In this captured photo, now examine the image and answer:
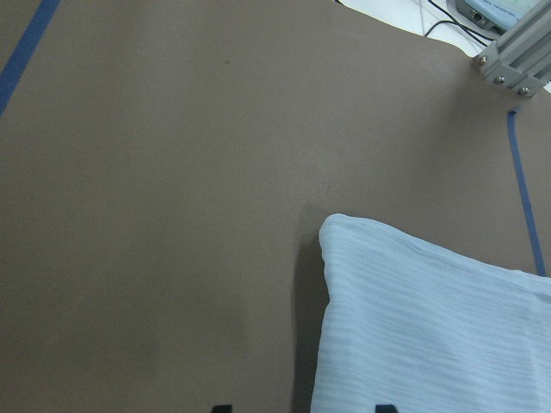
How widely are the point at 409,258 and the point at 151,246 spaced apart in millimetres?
171

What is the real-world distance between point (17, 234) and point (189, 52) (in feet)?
0.54

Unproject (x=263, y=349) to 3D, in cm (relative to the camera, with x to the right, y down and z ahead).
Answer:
(-0.7, 7.7, 21.9)

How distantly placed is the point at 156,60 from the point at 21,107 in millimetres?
89

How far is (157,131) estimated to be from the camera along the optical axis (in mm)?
250

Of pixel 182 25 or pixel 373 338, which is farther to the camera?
pixel 182 25

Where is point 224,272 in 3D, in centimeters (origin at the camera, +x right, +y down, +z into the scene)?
(-2.9, 3.6, 22.8)

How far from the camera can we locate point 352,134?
309 mm

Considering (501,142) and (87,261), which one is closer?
(87,261)

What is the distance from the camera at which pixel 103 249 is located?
0.689 feet

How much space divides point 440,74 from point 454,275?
0.665 feet

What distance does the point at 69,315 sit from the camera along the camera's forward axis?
0.631 feet

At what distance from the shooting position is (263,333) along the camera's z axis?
0.22 m

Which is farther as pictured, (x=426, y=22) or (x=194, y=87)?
(x=426, y=22)

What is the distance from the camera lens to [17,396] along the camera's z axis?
0.17 meters

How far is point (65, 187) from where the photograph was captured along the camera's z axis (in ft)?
0.71

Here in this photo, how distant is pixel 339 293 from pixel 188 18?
0.23 meters

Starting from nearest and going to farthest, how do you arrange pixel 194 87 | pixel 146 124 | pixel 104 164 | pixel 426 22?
pixel 104 164, pixel 146 124, pixel 194 87, pixel 426 22

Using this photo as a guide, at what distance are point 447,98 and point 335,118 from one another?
132mm

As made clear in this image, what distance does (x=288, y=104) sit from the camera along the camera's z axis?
298mm

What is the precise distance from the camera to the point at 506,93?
0.41m

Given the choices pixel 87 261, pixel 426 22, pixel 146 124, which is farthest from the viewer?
pixel 426 22

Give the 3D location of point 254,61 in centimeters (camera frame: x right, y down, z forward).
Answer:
(-1.6, -11.2, 30.4)
